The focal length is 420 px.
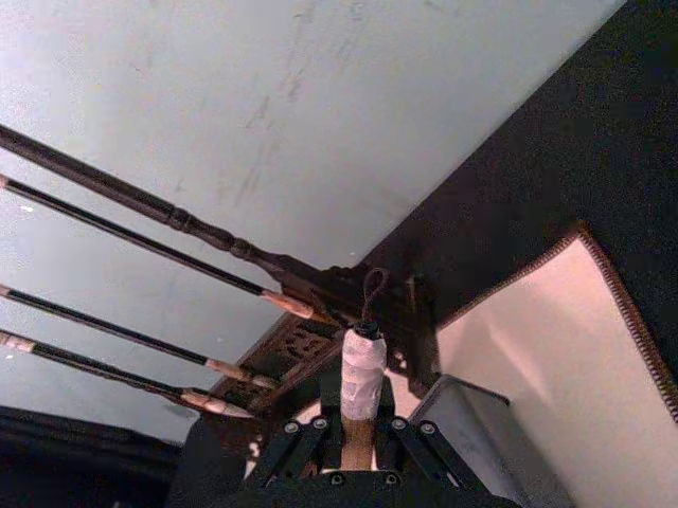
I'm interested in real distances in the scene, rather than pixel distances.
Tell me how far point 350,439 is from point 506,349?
0.143m

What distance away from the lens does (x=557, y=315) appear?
23.2 centimetres

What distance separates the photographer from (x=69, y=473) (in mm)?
910

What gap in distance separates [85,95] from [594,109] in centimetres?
40.7

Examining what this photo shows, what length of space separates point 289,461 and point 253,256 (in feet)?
0.504

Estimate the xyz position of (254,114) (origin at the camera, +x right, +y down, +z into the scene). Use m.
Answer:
(-0.073, -0.125, 0.373)

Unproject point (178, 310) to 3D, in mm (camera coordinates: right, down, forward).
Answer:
(-232, 83, 610)

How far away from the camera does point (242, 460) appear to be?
1.883 feet

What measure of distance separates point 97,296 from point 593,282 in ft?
2.009

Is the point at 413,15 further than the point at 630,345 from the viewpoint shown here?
Yes

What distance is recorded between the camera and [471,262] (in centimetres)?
32.0

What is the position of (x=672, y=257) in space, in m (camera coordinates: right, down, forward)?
(0.158, 0.002, 0.194)

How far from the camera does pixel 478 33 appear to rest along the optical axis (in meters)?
0.313

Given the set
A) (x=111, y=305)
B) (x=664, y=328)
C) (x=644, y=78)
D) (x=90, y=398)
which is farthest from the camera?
(x=90, y=398)

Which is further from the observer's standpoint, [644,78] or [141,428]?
[141,428]

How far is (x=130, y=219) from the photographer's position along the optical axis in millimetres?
477

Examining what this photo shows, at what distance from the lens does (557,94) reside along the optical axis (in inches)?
12.18

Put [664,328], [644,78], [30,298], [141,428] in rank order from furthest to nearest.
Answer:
[141,428], [30,298], [644,78], [664,328]

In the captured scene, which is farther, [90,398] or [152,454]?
[152,454]

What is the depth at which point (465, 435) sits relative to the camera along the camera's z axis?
0.195m

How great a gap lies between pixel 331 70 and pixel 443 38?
9.1 centimetres

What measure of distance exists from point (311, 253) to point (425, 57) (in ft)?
0.835

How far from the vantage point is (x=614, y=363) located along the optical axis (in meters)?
0.195
